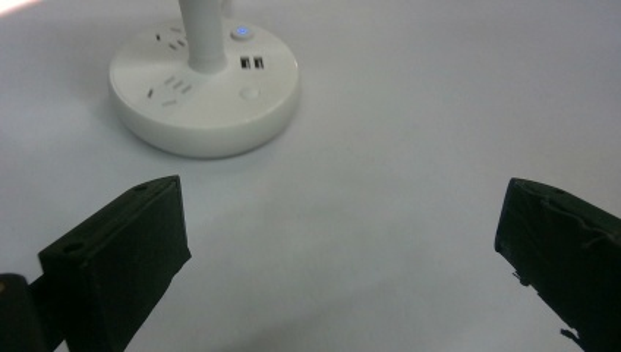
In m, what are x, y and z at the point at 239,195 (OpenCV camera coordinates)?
(-0.041, 0.011, 0.183)

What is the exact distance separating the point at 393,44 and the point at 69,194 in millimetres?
279

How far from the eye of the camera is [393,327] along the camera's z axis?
15.2 centimetres

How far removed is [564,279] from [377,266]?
0.350ft

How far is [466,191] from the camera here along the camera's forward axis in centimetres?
20.8

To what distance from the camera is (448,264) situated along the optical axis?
176 millimetres

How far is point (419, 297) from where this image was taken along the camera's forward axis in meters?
0.16

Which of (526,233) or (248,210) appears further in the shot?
(248,210)

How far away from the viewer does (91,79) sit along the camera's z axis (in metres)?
0.22

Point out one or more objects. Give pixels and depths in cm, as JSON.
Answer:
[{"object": "lamp", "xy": [204, 81], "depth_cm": 19.1}]

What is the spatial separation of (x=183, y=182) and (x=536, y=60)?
0.35 meters

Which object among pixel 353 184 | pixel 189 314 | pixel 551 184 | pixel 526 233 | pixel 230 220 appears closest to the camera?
pixel 526 233

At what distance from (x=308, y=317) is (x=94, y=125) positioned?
0.573 ft

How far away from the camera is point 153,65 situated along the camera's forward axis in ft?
0.64

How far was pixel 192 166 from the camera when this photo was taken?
0.19m

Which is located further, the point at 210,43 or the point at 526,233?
the point at 210,43

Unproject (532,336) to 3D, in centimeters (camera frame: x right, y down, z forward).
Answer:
(11.2, 8.1, 15.9)

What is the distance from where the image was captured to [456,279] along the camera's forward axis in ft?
0.56
